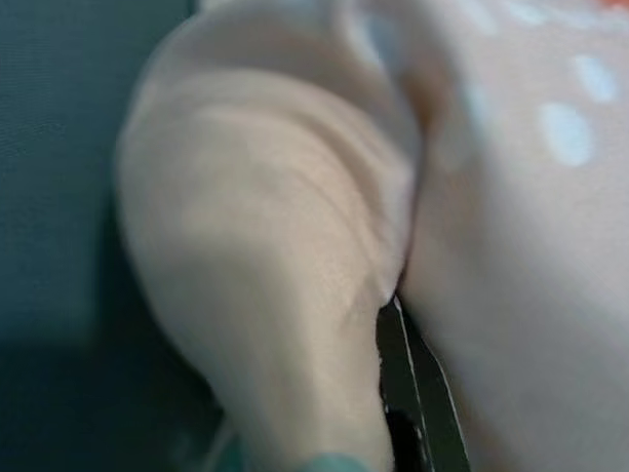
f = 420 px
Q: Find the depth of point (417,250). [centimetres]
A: 8.5 centimetres.
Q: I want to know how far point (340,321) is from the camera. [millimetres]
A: 64 millimetres.
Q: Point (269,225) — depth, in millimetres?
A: 67 millimetres.
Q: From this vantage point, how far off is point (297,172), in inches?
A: 3.0 inches.
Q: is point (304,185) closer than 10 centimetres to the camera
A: Yes.
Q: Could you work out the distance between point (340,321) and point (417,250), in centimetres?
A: 2.9 centimetres.
